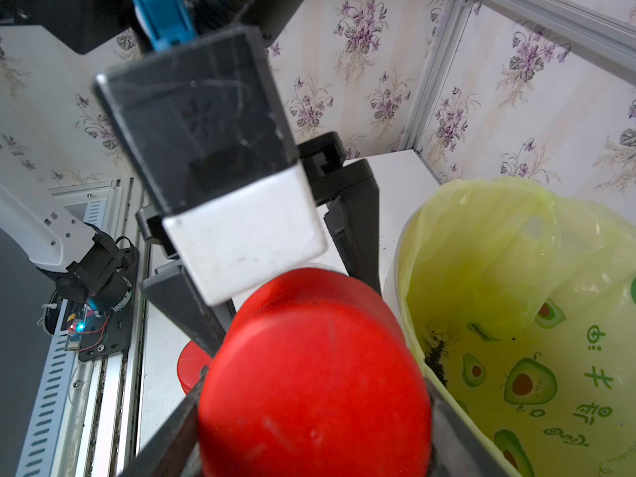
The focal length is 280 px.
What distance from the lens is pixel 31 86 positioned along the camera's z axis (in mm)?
510

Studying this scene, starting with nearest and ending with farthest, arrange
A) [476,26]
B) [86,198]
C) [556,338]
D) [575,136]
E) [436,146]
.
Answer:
[556,338] < [575,136] < [476,26] < [86,198] < [436,146]

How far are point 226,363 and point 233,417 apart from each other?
1.3 cm

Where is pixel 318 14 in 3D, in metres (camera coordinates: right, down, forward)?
(0.001, -0.421, 0.561)

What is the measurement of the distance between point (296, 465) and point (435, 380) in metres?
0.099

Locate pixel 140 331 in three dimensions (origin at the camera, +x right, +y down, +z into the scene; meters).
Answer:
(-0.305, 0.149, 0.488)

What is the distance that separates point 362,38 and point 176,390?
2.384ft

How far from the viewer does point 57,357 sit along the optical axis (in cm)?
44.9

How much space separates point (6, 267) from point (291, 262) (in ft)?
2.450

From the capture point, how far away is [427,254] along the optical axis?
12.35 inches

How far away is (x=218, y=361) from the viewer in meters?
0.076

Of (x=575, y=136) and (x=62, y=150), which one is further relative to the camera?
(x=62, y=150)

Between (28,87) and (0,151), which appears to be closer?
(0,151)

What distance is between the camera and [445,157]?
75.0 centimetres

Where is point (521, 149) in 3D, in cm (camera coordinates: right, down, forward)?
(40.1, -16.5, 56.1)

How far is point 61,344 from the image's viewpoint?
1.510ft

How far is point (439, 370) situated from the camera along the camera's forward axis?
1.493ft

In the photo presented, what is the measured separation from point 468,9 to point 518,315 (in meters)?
0.602

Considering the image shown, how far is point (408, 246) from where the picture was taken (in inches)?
9.64

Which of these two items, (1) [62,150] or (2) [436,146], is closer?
(1) [62,150]

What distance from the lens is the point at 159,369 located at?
454 mm

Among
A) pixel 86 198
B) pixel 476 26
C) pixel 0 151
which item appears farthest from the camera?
pixel 86 198

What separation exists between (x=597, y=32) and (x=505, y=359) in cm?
46.0
